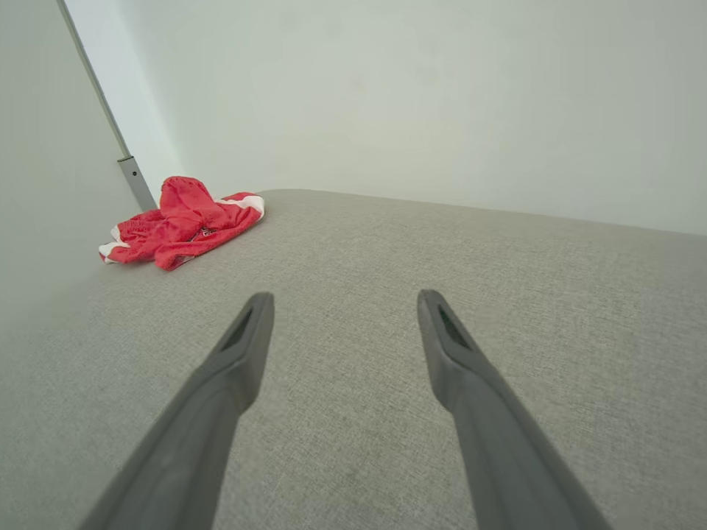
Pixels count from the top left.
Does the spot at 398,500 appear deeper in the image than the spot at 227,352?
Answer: yes
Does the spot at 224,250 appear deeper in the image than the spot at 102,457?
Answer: yes
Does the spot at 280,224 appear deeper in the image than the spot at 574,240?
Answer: yes
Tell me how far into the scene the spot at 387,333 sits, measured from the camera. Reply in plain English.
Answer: Around 24.2 centimeters.
